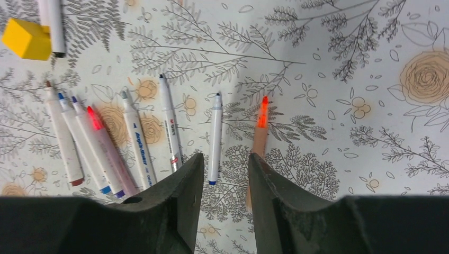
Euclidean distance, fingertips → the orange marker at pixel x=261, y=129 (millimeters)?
61
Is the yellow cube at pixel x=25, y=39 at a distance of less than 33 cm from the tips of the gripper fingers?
yes
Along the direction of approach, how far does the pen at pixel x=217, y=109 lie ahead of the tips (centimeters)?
6.0
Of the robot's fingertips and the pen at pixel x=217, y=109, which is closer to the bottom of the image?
the robot's fingertips
